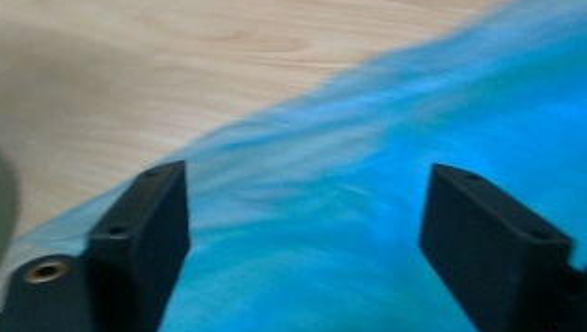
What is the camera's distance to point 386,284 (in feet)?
0.546

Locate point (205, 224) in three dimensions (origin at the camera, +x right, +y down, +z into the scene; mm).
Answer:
(-43, 28, 193)

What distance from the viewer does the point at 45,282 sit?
0.059m

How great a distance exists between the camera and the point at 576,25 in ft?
0.763

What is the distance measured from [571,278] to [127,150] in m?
0.213

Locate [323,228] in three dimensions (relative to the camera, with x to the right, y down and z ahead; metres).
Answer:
(0.013, 0.028, 0.184)

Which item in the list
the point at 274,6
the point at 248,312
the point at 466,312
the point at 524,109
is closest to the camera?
the point at 466,312

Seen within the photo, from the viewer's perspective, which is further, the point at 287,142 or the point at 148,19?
the point at 148,19

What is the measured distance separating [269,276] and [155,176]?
0.099m

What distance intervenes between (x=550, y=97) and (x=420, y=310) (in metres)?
0.127

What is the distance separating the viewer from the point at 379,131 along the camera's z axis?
0.210 m

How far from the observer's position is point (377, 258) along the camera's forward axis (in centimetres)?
17.3

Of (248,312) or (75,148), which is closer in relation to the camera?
(248,312)

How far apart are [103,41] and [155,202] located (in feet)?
0.853

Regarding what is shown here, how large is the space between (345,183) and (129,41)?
0.638ft

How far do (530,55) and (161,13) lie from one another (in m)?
0.243

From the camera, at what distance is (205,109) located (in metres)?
0.237

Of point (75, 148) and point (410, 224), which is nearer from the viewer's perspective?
point (410, 224)

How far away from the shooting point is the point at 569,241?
0.231 ft

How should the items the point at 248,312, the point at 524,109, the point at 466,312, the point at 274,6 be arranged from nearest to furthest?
the point at 466,312, the point at 248,312, the point at 524,109, the point at 274,6

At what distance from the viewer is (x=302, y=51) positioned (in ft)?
0.825

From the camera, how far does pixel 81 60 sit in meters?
0.281

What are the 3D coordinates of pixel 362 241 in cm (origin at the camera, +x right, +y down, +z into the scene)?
(3.0, 3.3, 17.8)
